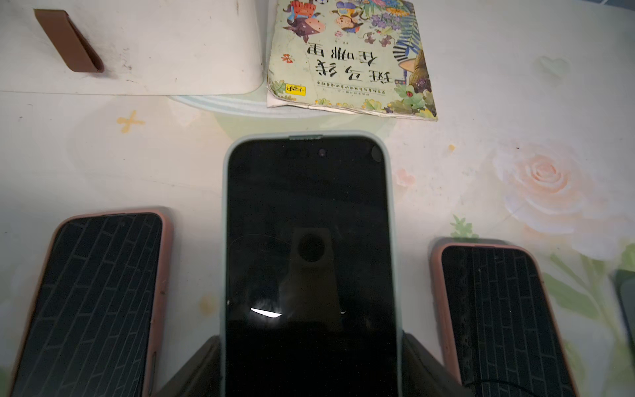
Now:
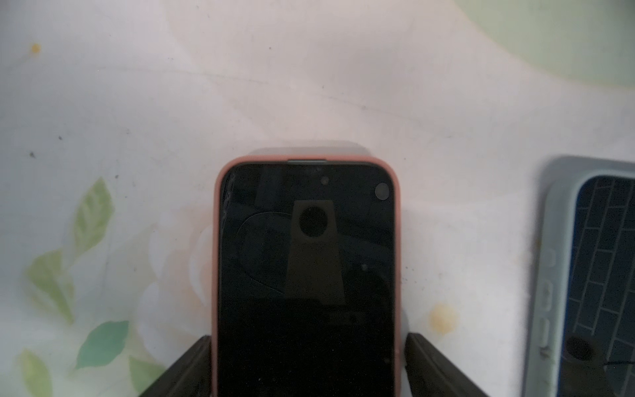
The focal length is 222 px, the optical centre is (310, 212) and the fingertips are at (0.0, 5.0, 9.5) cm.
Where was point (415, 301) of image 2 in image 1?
[187, 294]
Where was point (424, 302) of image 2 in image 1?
[195, 294]
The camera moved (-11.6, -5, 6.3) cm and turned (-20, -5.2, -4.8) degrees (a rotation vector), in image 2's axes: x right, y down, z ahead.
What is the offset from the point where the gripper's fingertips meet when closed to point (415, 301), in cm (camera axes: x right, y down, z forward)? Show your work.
In image 1: (187, 294)
Lens distortion: small
With the camera's turn undone = (187, 294) rotated by (20, 5.2, 4.8) degrees = (215, 203)
Shift in x = 215 - 415 = -200 px
Pixels from centre = 215 - 310 = -95 px
Depth = (focal length * move right - pixels from centre * move ahead) / shift = (222 * (-11.6) - (-95) * 6.3) / (-200) = (-2575.2 - (-598.5)) / (-200) = -1976.7 / (-200) = 9.9 cm
Right of the camera: about 4.7 cm
Down from the camera: about 3.7 cm
Offset = (right, down, depth) - fingertips = (4.7, 3.7, 9.9) - (0.0, 5.0, 9.5) = (4.7, -1.3, 0.4) cm
Would closing now pinch that exact spot? maybe
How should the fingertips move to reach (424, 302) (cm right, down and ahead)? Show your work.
In image 1: (195, 294)
Lens distortion: small
With the camera's turn undone = (195, 294) rotated by (20, 5.2, 4.8) degrees = (222, 204)
Shift in x = 222 - 424 = -202 px
Pixels from centre = 222 - 310 = -88 px
Depth = (focal length * move right - pixels from centre * move ahead) / shift = (222 * (-11.6) - (-88) * 6.3) / (-202) = (-2575.2 - (-554.4)) / (-202) = -2020.8 / (-202) = 10.0 cm
Right of the camera: about 5.2 cm
Down from the camera: about 3.8 cm
Offset = (right, down, depth) - fingertips = (5.2, 3.8, 10.0) - (0.0, 5.0, 9.5) = (5.2, -1.2, 0.5) cm
Would closing now pinch that exact spot? no
